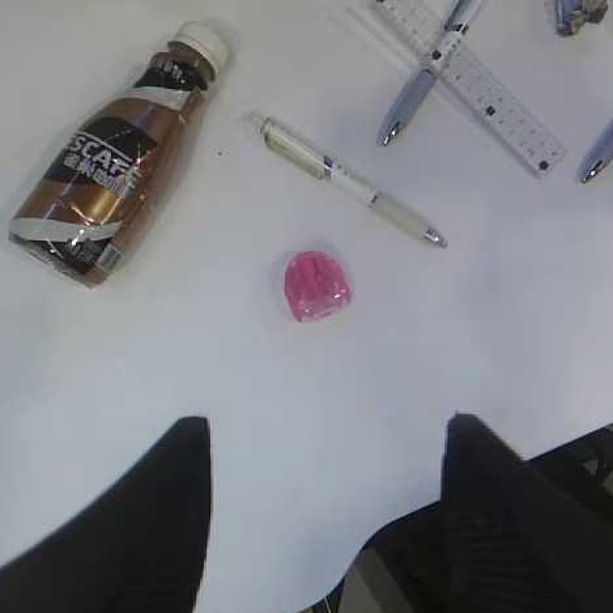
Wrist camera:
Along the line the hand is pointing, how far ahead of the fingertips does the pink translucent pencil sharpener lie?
26.3 centimeters.

